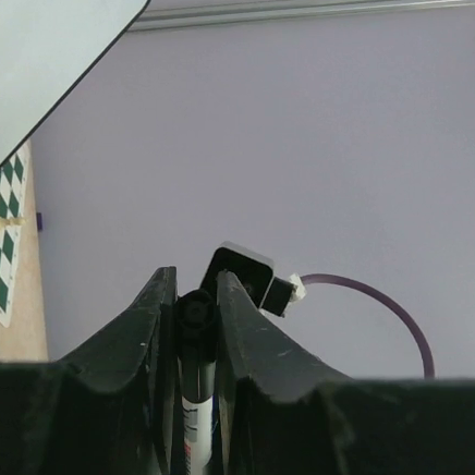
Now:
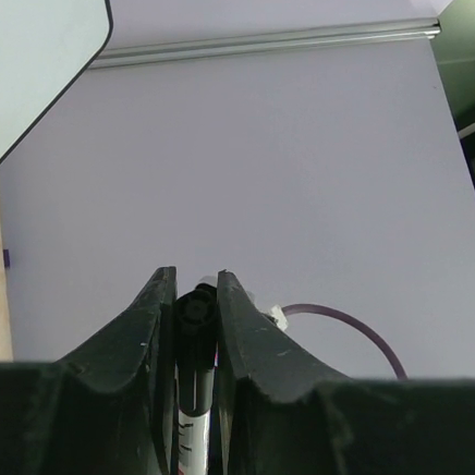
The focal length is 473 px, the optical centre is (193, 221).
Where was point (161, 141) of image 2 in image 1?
[196, 107]
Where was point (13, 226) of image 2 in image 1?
[47, 189]
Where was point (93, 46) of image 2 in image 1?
[134, 6]
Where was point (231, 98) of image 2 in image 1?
[269, 65]
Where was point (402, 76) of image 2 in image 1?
[452, 46]
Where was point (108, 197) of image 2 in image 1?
[141, 164]
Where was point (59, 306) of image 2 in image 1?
[90, 270]
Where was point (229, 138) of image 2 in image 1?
[265, 107]
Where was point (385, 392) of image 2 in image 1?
on the gripper
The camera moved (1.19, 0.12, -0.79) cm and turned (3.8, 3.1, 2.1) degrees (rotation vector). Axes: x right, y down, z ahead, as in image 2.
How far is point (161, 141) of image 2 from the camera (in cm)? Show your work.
Same point in image 1: (196, 107)
Lens distortion: small
Without the rotation = (196, 107) rotated by (-3.8, -3.1, -2.1) degrees = (167, 140)
Parallax in x = 167 - 161 = 6 px, too small to triangulate
Estimated depth ~ 93.1 cm
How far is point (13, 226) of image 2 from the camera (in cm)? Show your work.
Same point in image 1: (47, 189)
Lens distortion: small
Without the rotation = (47, 189) rotated by (-3.8, -3.1, -2.1) degrees = (18, 226)
Parallax in x = 18 - 13 = 5 px, too small to triangulate
Estimated depth ~ 88.0 cm
